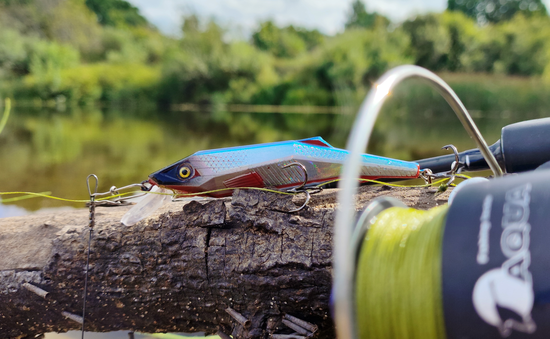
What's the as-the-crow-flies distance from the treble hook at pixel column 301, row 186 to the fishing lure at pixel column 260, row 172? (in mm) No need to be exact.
about 17 mm
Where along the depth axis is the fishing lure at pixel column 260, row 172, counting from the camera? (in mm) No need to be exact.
about 178 mm
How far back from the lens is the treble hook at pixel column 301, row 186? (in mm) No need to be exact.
about 182 mm
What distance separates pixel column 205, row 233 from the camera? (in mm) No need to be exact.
about 182 mm
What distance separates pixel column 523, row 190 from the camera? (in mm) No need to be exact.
about 113 mm
